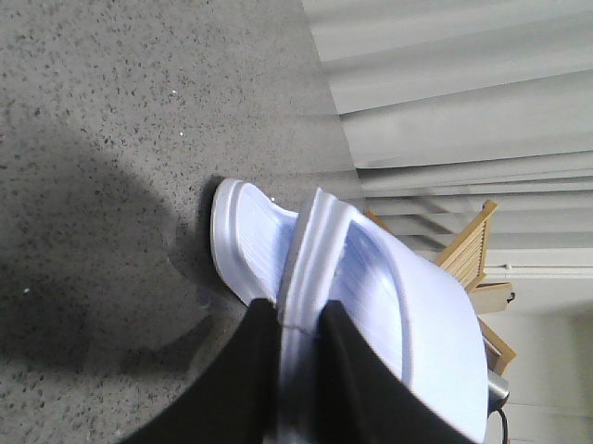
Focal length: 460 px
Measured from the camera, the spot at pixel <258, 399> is 7.6 centimetres away.
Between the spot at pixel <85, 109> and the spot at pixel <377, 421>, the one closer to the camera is the spot at pixel <377, 421>.
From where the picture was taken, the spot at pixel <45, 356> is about 19.8 centimetres away.
